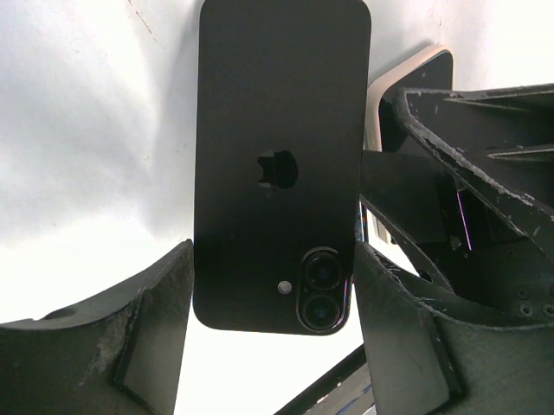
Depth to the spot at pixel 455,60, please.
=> 24.2 cm.
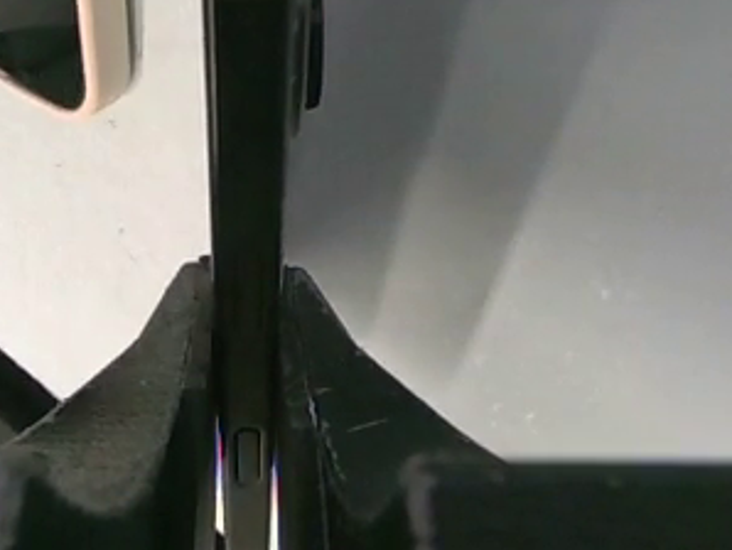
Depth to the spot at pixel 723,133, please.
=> 13.6 cm.
